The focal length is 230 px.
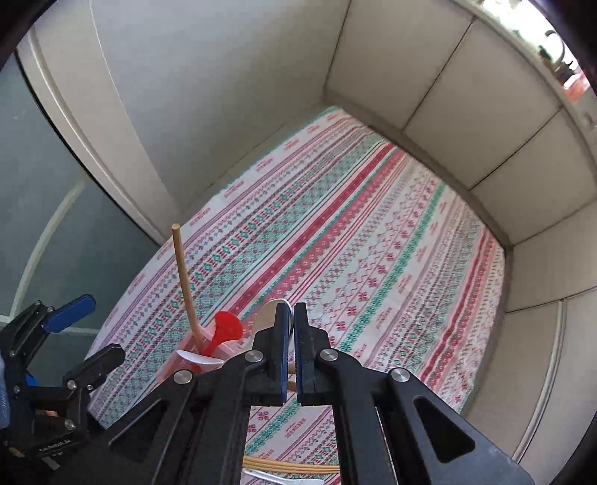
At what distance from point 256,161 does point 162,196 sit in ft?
0.604

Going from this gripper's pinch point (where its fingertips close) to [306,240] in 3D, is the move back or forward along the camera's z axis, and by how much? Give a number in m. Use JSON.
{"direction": "forward", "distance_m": 0.218}

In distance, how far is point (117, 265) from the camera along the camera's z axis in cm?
37.4

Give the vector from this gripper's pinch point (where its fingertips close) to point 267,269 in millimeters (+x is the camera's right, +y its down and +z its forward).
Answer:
(-35, -12, 195)

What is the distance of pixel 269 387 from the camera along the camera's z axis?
68mm

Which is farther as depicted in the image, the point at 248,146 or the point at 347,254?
the point at 248,146

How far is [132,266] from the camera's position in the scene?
0.420 meters

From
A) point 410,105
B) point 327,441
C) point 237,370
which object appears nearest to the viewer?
point 237,370

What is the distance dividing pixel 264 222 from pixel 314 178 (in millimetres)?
122

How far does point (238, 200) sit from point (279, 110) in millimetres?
571

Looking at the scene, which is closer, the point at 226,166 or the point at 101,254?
the point at 101,254

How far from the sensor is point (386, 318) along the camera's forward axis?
1.076 ft

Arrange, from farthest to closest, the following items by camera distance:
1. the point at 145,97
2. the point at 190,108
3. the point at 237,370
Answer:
the point at 190,108 → the point at 145,97 → the point at 237,370

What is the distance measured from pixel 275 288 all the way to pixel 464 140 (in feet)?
2.965

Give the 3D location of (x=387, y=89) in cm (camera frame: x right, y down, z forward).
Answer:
(38.2, -64.7, 68.4)

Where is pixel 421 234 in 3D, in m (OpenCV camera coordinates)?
(0.245, -0.034, 0.382)

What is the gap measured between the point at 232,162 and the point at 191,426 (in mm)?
781

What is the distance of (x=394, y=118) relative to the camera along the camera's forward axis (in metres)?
0.774

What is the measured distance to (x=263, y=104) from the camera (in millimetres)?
620

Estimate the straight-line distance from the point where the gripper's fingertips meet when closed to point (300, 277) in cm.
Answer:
20.2

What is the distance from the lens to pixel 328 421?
0.265m

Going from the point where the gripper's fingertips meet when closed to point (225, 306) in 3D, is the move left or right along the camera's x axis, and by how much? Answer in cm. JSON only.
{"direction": "left", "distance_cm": 9.2}

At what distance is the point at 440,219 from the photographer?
401mm

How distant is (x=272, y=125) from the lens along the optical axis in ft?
2.507

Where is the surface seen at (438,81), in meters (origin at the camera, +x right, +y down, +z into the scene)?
(0.524, -0.605, 0.513)

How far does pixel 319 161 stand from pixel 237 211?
0.178 metres
